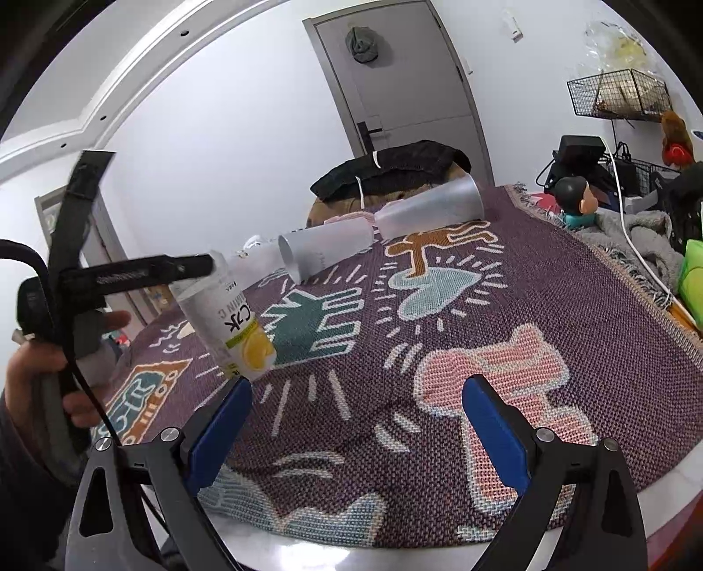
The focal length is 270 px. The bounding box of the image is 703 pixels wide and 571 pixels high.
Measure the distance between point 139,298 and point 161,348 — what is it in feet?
8.624

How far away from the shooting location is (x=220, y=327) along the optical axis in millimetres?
214

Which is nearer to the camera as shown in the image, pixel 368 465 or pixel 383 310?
pixel 368 465

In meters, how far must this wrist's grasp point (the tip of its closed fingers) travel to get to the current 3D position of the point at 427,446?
0.066

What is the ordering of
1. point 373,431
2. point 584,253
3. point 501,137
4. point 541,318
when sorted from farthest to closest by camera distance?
1. point 501,137
2. point 584,253
3. point 541,318
4. point 373,431

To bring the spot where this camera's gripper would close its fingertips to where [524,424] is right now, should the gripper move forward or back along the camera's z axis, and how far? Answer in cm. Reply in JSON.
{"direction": "back", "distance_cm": 5.9}

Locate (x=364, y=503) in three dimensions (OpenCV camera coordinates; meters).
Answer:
(0.005, 0.113, 0.121)

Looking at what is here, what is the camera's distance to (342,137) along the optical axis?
1529 millimetres

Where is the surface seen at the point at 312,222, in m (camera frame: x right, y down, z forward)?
(-0.136, -0.249, 0.821)

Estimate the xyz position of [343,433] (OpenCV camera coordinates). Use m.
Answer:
(-0.008, 0.089, 0.169)

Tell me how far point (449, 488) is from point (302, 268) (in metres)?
0.338

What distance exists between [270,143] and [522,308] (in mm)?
1896

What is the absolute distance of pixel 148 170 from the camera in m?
1.664

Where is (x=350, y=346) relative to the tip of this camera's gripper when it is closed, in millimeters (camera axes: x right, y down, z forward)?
(-5, 5, 117)

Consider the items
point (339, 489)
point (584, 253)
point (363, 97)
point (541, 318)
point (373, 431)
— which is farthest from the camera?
point (363, 97)

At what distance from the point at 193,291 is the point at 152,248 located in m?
2.715

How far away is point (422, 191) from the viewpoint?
663mm

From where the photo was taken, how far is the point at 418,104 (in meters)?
1.352

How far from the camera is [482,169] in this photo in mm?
1518

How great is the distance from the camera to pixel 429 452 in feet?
0.452

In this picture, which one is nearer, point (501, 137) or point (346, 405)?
point (346, 405)

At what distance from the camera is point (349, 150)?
1.572 metres

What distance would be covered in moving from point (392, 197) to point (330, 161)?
1.104 meters

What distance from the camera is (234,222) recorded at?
1901 mm

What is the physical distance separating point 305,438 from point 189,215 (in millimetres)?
2344

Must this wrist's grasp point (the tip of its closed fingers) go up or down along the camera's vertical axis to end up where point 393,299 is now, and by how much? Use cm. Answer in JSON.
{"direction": "up", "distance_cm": 3.9}

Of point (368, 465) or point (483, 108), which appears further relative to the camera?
point (483, 108)
